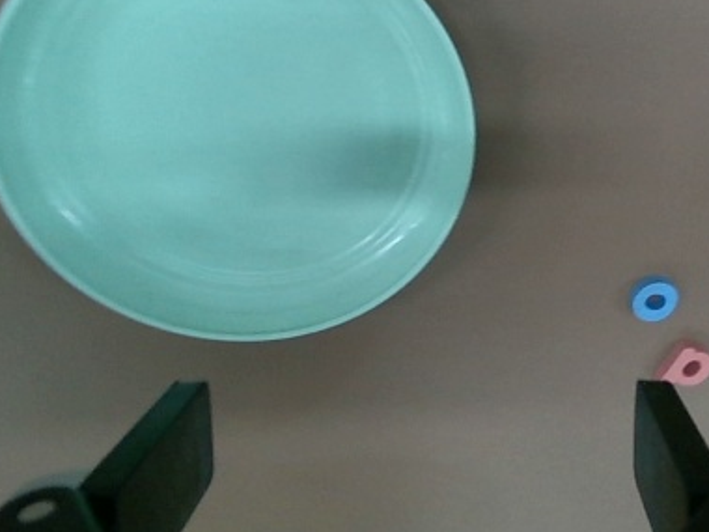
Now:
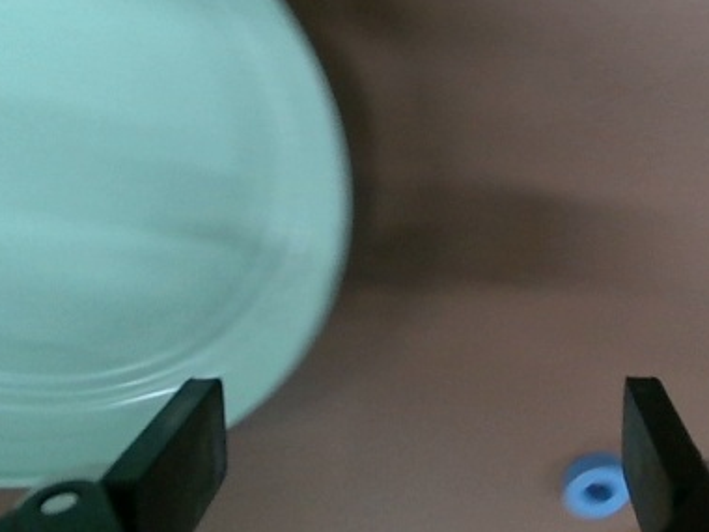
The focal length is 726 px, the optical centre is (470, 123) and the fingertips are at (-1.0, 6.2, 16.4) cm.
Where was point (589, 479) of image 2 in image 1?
[647, 293]
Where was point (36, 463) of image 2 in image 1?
[290, 321]
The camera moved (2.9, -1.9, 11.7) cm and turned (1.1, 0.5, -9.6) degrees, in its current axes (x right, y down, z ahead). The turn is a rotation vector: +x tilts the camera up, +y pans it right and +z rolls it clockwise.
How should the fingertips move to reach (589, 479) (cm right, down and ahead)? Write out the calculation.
In image 1: (647, 293)
Lens distortion: small
With the camera's turn undone = (647, 293) rotated by (-1.1, -0.5, 9.6) degrees = (609, 334)
Shift in y = 334 - 479 = -145 px
Pixels from centre = 334 - 123 = 211 px
Depth = (focal length * move down - pixels from centre * move ahead) / shift = (726 * (-1.9) - 211 * 11.7) / (-145) = (-1379.4 - 2468.7) / (-145) = -3848.1 / (-145) = 26.5 cm
Right of the camera = (x - centre x) * depth / focal length = (589 - 470) * 26.5 / 726 = 4.3 cm
Down from the camera = (y - centre y) * depth / focal length = (479 - 123) * 26.5 / 726 = 13.0 cm
From the fingertips = (right, down, depth) - fingertips = (4.3, 13.0, 26.5) - (-1.0, 6.2, 16.4) = (5.3, 6.8, 10.1) cm
Would the fingertips close on that exact spot? no
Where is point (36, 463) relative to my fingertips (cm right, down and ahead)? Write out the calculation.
In image 1: (290, 321)
Lens distortion: small
With the camera's turn undone = (290, 321) rotated by (-1.1, -0.5, 9.6) degrees = (250, 303)
Shift in x = 250 - 36 = 214 px
Pixels from centre = 250 - 470 = -220 px
Depth = (focal length * move right - pixels from centre * move ahead) / shift = (726 * 2.9 - (-220) * 11.7) / 214 = (2105.4 - (-2574)) / 214 = 4679.4 / 214 = 21.9 cm
Right of the camera ≈ -13.3 cm
Down from the camera ≈ 10.4 cm
From the fingertips = (right, down, depth) - fingertips = (-13.3, 10.4, 21.9) - (-1.0, 6.2, 16.4) = (-12.3, 4.2, 5.5) cm
Would the fingertips close on that exact spot? no
